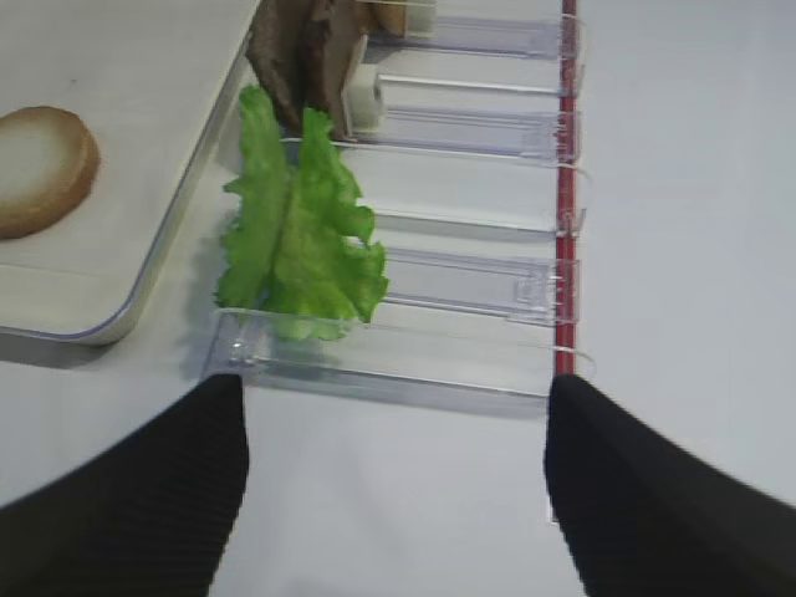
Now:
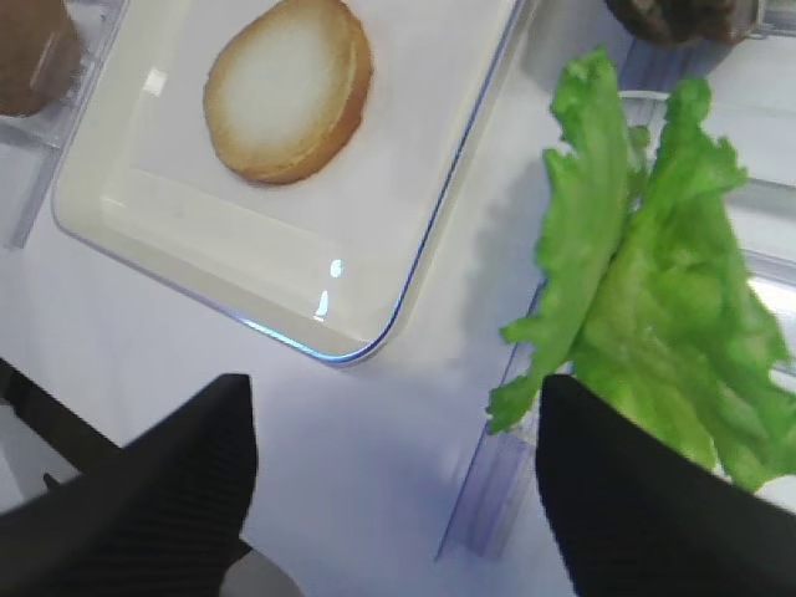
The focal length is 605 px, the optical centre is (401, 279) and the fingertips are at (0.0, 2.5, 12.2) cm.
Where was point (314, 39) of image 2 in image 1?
[48, 134]
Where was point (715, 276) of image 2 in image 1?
[329, 174]
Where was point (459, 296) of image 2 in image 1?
[184, 298]
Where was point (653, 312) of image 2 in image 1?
[307, 219]
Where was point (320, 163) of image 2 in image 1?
[52, 220]
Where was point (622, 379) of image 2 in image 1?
[300, 299]
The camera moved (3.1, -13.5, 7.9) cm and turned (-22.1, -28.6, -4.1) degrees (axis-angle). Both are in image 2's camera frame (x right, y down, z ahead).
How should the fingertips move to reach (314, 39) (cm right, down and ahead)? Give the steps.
In image 1: (48, 134)
Lens distortion: small
Without the rotation = (48, 134) rotated by (22.1, 28.6, 4.1) degrees = (377, -127)
Shift in y = -127 - 39 = -166 px
Pixels from centre = -127 - 279 = -406 px
Depth = (focal length * move down - pixels from centre * move ahead) / shift = (605 * (-13.5) - (-406) * 7.9) / (-166) = (-8167.5 - (-3207.4)) / (-166) = -4960.1 / (-166) = 29.9 cm
Right of the camera = (x - centre x) * depth / focal length = (314 - 401) * 29.9 / 605 = -4.3 cm
Down from the camera = (y - centre y) * depth / focal length = (39 - 279) * 29.9 / 605 = -11.9 cm
From the fingertips = (right, down, depth) - fingertips = (-4.3, -11.9, 29.9) - (0.0, 2.5, 12.2) = (-4.3, -14.4, 17.7) cm
Would closing now pinch that exact spot? no
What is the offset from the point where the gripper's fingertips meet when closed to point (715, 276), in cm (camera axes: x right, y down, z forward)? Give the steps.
In image 1: (329, 174)
Lens distortion: small
Without the rotation = (329, 174) rotated by (22.1, 28.6, 4.1) degrees = (683, -118)
Shift in y = -118 - 276 = -394 px
Pixels from centre = -118 - 279 = -397 px
Depth = (focal length * move down - pixels from centre * move ahead) / shift = (605 * (-13.5) - (-397) * 7.9) / (-394) = (-8167.5 - (-3136.3)) / (-394) = -5031.2 / (-394) = 12.8 cm
Right of the camera = (x - centre x) * depth / focal length = (715 - 401) * 12.8 / 605 = 6.6 cm
Down from the camera = (y - centre y) * depth / focal length = (276 - 279) * 12.8 / 605 = -0.1 cm
From the fingertips = (right, down, depth) - fingertips = (6.6, -0.1, 12.8) - (0.0, 2.5, 12.2) = (6.6, -2.6, 0.6) cm
Would closing now pinch that exact spot? no
